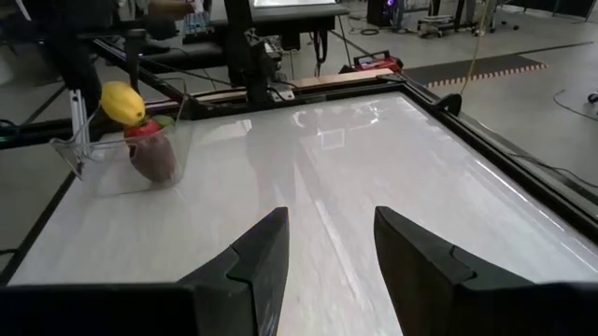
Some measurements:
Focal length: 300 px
Question: For the spot at (343,148) and the spot at (521,127), whose distance to the camera is larger? Tell me briefly.
Answer: My answer is the spot at (521,127).

Question: Please estimate how far the spot at (496,168) lies from the spot at (521,127). I need it in millimetres. Tell me briefly.
Answer: Looks like 2465 mm.

Question: How far from the camera would you say the spot at (378,118) is? I need it in millimetres. Tell me briefly.
Answer: About 690 mm.

Question: How far from the camera would you say the spot at (92,210) is? I need it in millimetres. Tell me briefly.
Answer: 485 mm or so.

Question: The spot at (552,99) and the spot at (496,168): which of them is farther from the lens? Tell me briefly.
Answer: The farther one is the spot at (552,99).

Question: Check whether the distance from the camera to the spot at (578,80) exceeds 5000 mm.
Answer: no

